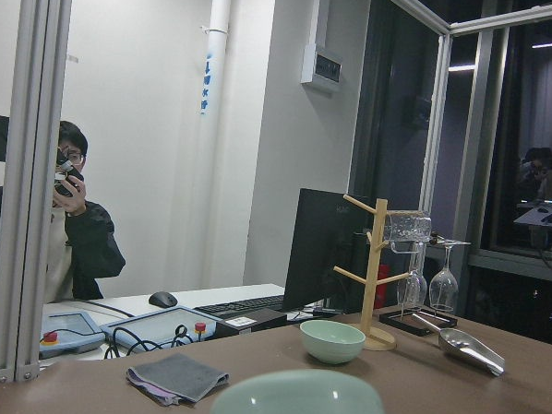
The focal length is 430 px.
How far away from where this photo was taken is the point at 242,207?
8.703ft

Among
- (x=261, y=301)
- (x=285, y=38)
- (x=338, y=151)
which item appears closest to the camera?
(x=261, y=301)

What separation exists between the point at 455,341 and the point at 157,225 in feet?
7.447

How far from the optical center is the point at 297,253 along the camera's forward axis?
3.614 ft

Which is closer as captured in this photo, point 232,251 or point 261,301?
point 261,301

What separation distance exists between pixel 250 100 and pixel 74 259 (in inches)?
62.51

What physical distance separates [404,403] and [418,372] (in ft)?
0.540

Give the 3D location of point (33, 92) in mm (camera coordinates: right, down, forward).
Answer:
(-345, -163, 608)

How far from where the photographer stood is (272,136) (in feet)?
8.748

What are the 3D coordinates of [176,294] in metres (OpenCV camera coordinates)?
(-0.368, 0.325, 1.581)

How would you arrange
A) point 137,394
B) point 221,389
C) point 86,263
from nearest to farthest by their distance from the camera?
point 137,394 < point 221,389 < point 86,263

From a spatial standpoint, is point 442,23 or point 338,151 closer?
point 442,23

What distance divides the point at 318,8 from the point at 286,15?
27.1cm

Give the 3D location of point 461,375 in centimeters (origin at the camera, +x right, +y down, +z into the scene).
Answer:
(37.5, 34.3, 87.0)

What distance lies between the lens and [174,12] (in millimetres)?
2797

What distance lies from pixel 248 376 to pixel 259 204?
76.01 inches

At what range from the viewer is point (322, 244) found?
3.971 feet

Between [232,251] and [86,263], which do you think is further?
[232,251]

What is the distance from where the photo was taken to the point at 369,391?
153 mm

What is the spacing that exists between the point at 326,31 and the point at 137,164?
5.049 ft

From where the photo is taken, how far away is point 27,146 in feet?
2.000

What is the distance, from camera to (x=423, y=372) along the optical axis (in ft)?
2.833

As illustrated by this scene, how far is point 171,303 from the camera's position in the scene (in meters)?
1.420
